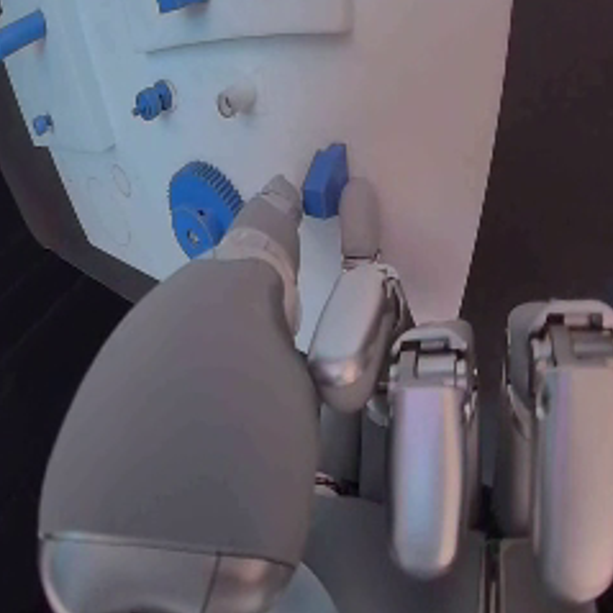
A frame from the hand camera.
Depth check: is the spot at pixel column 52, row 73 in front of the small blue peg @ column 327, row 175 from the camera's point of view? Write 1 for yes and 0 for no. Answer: 0
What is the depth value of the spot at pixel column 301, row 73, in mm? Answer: The spot at pixel column 301, row 73 sits about 123 mm away.
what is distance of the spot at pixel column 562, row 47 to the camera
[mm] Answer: Depth: 76 mm.
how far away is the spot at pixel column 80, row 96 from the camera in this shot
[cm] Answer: Maybe 18.3 cm.
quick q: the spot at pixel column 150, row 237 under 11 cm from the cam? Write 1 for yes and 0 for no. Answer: 0
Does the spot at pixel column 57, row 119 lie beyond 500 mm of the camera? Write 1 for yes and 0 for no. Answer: 0
